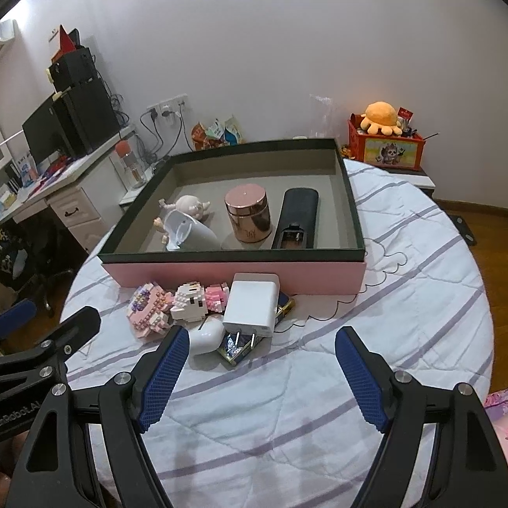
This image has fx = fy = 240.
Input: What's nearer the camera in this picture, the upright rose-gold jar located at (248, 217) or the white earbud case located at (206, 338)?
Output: Between the white earbud case located at (206, 338) and the upright rose-gold jar located at (248, 217), the nearer to the camera turns out to be the white earbud case.
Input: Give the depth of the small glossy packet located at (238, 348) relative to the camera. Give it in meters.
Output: The small glossy packet located at (238, 348) is at a depth of 0.180 meters.
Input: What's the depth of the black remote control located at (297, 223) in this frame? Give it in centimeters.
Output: From where the picture was taken, the black remote control located at (297, 223) is about 24.8 centimeters away.
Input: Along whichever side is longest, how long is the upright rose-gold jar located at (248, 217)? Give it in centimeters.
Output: From one end to the other, the upright rose-gold jar located at (248, 217) is roughly 6.4 centimeters.
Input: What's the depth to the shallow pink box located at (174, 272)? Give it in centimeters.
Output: The camera sees the shallow pink box located at (174, 272) at a depth of 21.9 centimeters.
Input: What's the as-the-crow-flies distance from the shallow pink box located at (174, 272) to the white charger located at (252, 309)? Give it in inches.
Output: The segment joining the shallow pink box located at (174, 272) and the white charger located at (252, 309) has a length of 3.5 inches.
